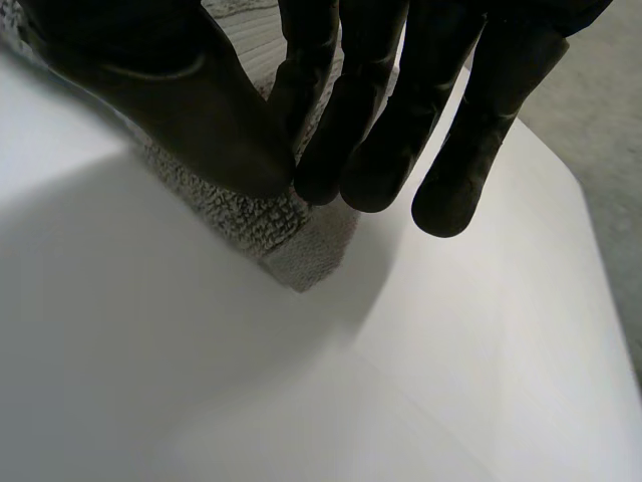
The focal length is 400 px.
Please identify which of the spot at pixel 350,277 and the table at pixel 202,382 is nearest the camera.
table at pixel 202,382
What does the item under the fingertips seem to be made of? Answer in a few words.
Woven fabric, like terry cloth
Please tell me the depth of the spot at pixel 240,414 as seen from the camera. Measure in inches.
4.0
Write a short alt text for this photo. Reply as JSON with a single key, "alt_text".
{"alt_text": "Black robotic fingers over a grey cloth on a smooth white surface"}
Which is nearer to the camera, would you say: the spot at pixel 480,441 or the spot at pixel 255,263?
spot at pixel 255,263
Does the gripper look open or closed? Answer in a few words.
Partly closed, fingers curled
